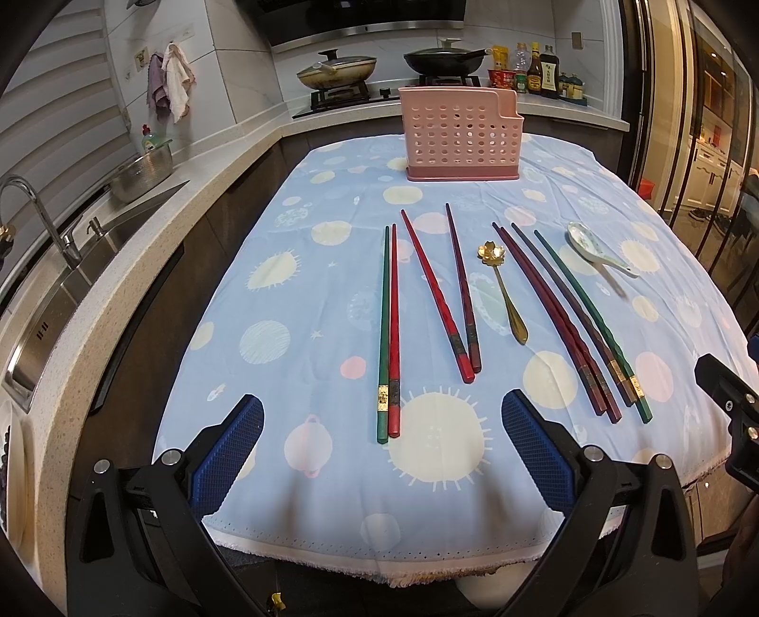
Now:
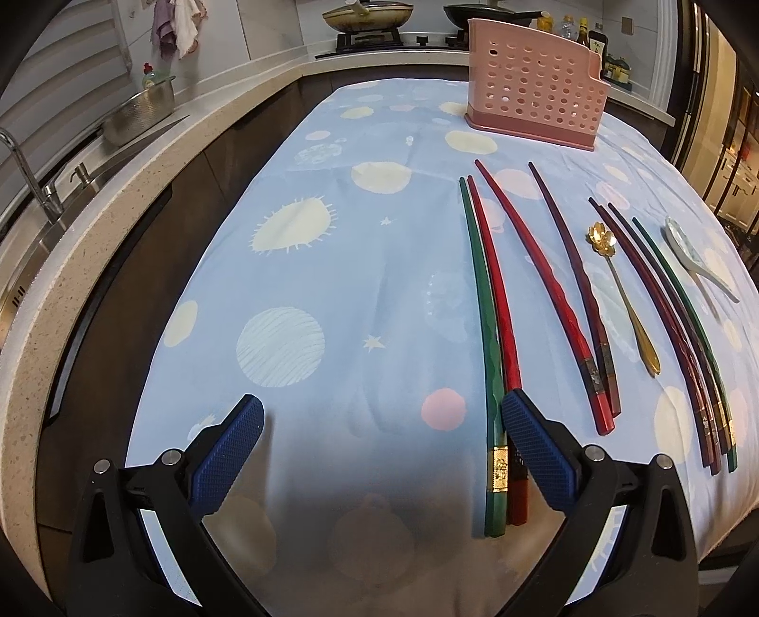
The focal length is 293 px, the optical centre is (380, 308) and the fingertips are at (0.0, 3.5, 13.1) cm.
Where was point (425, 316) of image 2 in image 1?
[348, 318]
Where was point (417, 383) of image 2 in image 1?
[339, 354]
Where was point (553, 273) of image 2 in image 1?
[439, 284]
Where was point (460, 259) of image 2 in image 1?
[374, 283]
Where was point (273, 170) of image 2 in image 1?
[259, 232]
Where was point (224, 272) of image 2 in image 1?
[230, 303]
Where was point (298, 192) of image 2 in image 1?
[276, 248]
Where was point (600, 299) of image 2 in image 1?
[478, 296]
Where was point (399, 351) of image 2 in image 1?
[331, 338]
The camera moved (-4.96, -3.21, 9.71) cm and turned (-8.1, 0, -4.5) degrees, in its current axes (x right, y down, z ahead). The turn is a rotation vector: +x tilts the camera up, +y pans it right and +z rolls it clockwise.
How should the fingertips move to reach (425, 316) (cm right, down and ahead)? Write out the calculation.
Match in image 1: (348, 318)
Lens distortion: small
Corrected for the turn = (348, 318) rotated by (8.1, 0, 4.5) degrees = (349, 274)
Shift in x = 349 - 425 = -76 px
Pixels from centre = 349 - 380 = -31 px
Depth = (focal length × move right - pixels from centre × move ahead) / shift = (293 × (-4.96) - (-31) × 9.71) / (-76) = (-1453.28 - (-301.01)) / (-76) = -1152.27 / (-76) = 15.2 cm
Right of the camera = (x - centre x) × depth / focal length = (425 - 380) × 15.2 / 293 = 2.3 cm
Down from the camera = (y - centre y) × depth / focal length = (316 - 308) × 15.2 / 293 = 0.4 cm
From the fingertips = (right, down, depth) - fingertips = (2.3, 0.4, 15.2) - (0.0, 3.5, 13.1) = (2.3, -3.1, 2.1) cm
Would closing now pinch that exact spot? no
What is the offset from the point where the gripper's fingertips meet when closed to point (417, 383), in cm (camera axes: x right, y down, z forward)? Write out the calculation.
Match in image 1: (339, 354)
Lens distortion: small
Corrected for the turn = (339, 354) rotated by (8.1, 0, 4.5) degrees = (338, 309)
Shift in x = 338 - 417 = -79 px
Pixels from centre = 338 - 380 = -42 px
Depth = (focal length × move right - pixels from centre × move ahead) / shift = (293 × (-4.96) - (-42) × 9.71) / (-79) = (-1453.28 - (-407.82)) / (-79) = -1045.46 / (-79) = 13.2 cm
Right of the camera = (x - centre x) × depth / focal length = (417 - 380) × 13.2 / 293 = 1.7 cm
Down from the camera = (y - centre y) × depth / focal length = (383 - 308) × 13.2 / 293 = 3.4 cm
From the fingertips = (right, down, depth) - fingertips = (1.7, 3.4, 13.2) - (0.0, 3.5, 13.1) = (1.7, -0.1, 0.1) cm
Would closing now pinch that exact spot? yes
